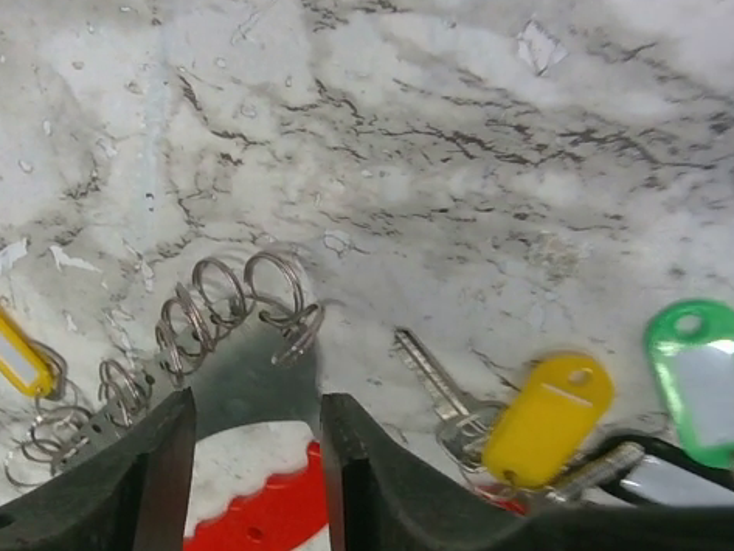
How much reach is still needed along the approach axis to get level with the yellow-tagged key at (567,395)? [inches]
0.4
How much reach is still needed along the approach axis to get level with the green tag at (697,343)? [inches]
0.4
